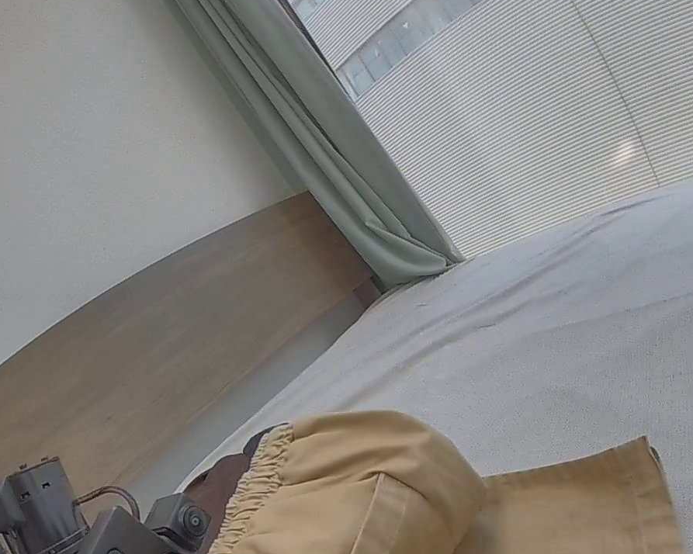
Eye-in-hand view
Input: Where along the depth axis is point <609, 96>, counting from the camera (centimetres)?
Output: It's roughly 94.0 centimetres from the lens.
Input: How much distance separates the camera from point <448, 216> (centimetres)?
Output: 134.8 centimetres.
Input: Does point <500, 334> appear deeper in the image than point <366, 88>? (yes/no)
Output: no
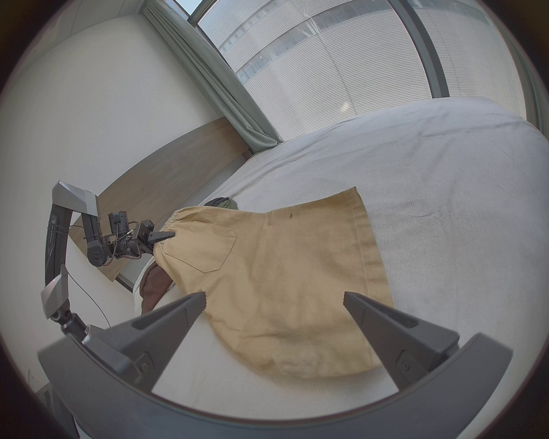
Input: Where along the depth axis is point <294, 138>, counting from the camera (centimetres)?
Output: It's roughly 103.4 centimetres from the lens.
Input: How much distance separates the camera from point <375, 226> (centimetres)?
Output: 18.3 centimetres.
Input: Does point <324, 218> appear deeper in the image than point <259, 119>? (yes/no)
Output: no
